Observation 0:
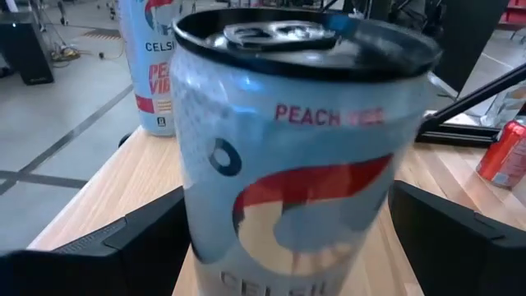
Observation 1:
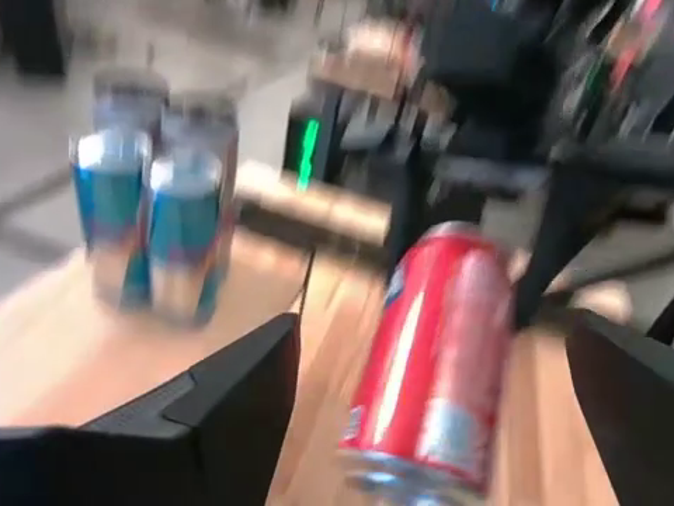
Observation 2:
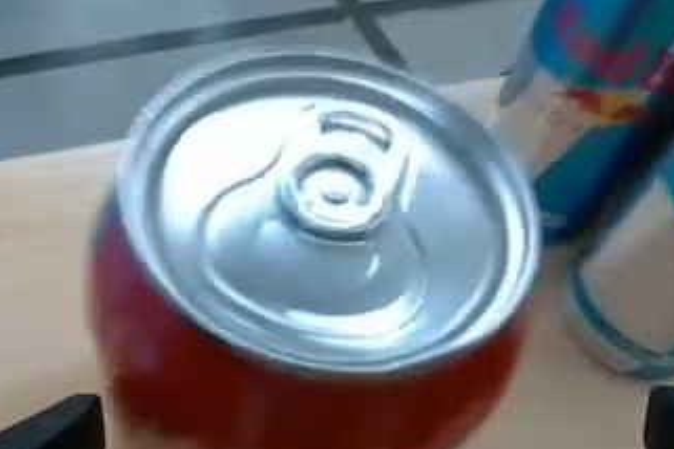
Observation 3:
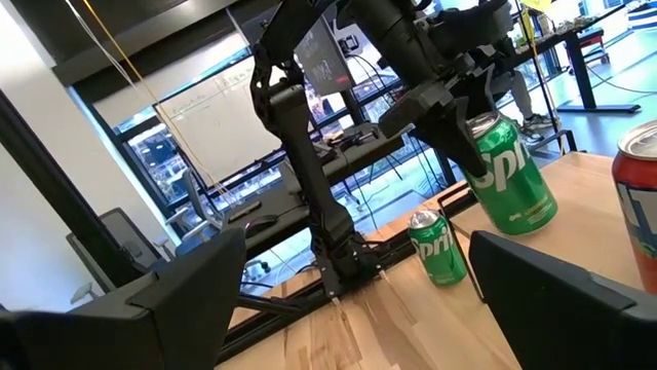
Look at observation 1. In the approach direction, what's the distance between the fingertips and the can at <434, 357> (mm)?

Looking down the gripper's axis, the fingertips are behind the can at <434, 357> by 60 mm.

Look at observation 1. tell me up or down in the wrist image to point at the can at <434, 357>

In the camera picture, the vertical way to aim at the can at <434, 357> is down.

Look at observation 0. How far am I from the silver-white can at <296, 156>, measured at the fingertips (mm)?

Straight-line range from the fingertips to the silver-white can at <296, 156>: 59 mm.

